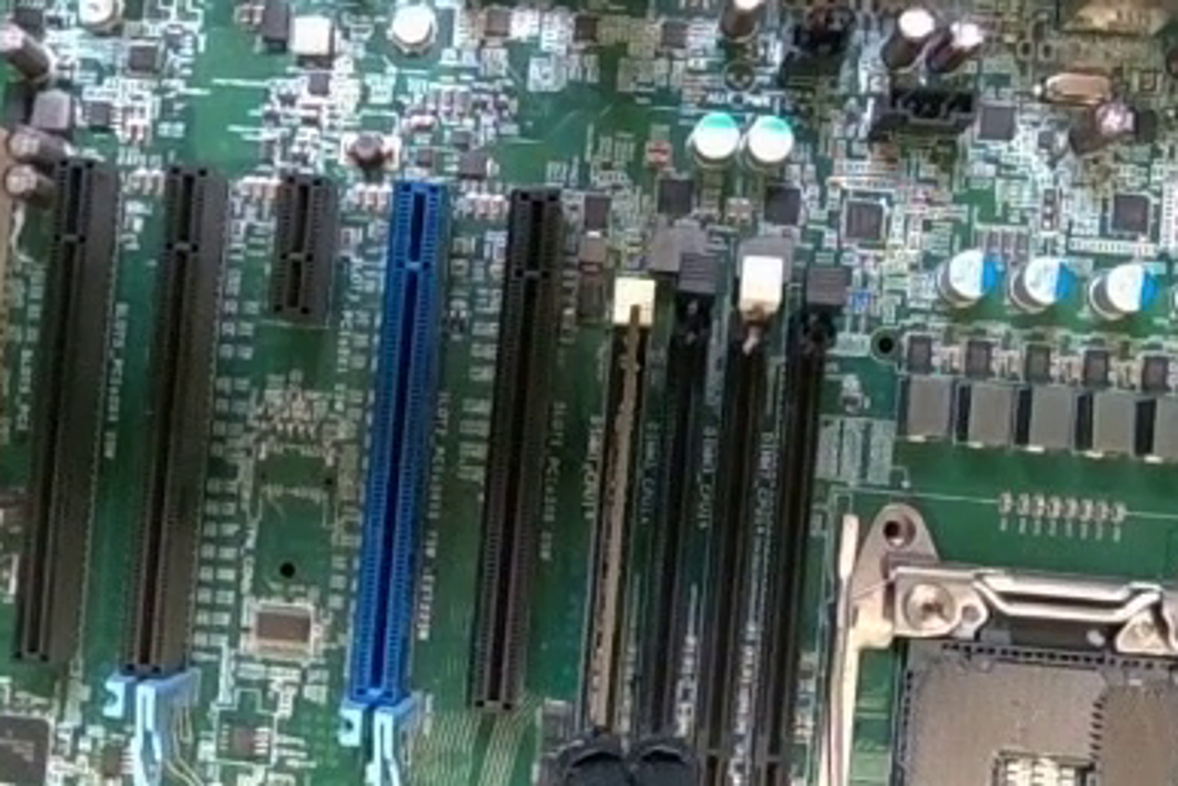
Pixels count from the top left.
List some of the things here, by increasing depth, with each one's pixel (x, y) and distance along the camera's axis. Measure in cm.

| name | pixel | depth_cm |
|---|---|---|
| cylindrical capacitor | [1109, 123] | 19.8 |
| cylindrical capacitor | [914, 28] | 20.0 |
| cylindrical capacitor | [1127, 290] | 20.1 |
| cylindrical capacitor | [954, 47] | 20.1 |
| cylindrical capacitor | [1039, 284] | 20.2 |
| cylindrical capacitor | [966, 278] | 20.2 |
| black PCIe slot | [512, 501] | 20.6 |
| black PCIe slot | [196, 199] | 20.8 |
| black RAM slot | [68, 415] | 21.3 |

